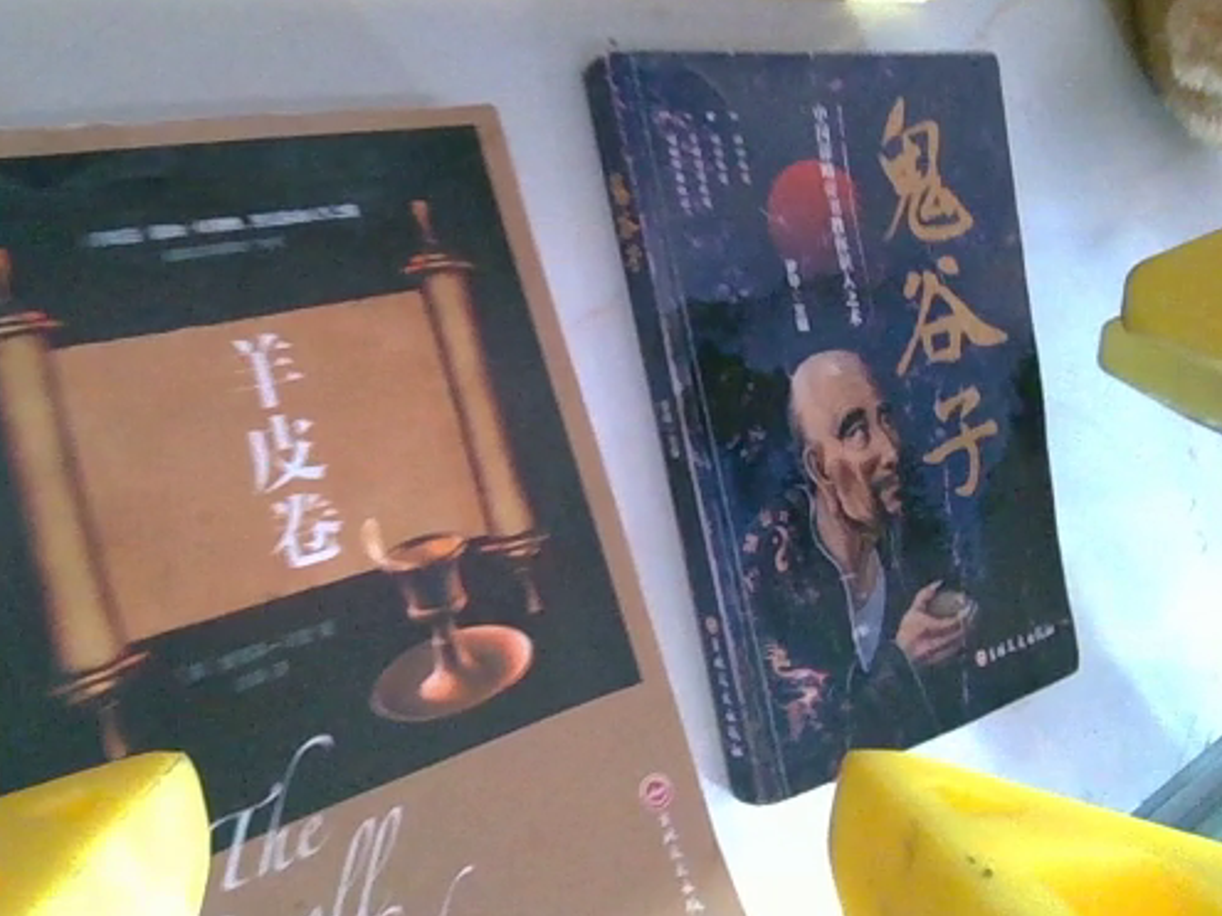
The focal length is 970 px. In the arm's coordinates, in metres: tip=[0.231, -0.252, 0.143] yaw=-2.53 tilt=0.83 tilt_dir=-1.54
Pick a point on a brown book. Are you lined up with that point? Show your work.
Brown book: pixel (277, 495)
Spot straight below the gripper: (219, 730)
Error right in the picture ≈ 0.008 m
Error up in the picture ≈ 0.047 m
Picture right, in the arm's axes = (cos(yaw), sin(yaw)) = (cos(-2.53), sin(-2.53)) = (-0.819, -0.574)
Picture up, in the arm's axes = (-sin(yaw), cos(yaw)) = (0.574, -0.819)
Move = error right * picture right + error up * picture up = 0.008 * (-0.819, -0.574) + 0.047 * (0.574, -0.819) = (0.020, -0.043) m
New position = tip + move = (0.231, -0.252) + (0.020, -0.043) = (0.251, -0.295) m
Length of the move = sqrt(0.020^2 + (-0.043)^2) = 0.047 m
Lined up (within 0.02 m)? 0.047 >= 0.02, so no
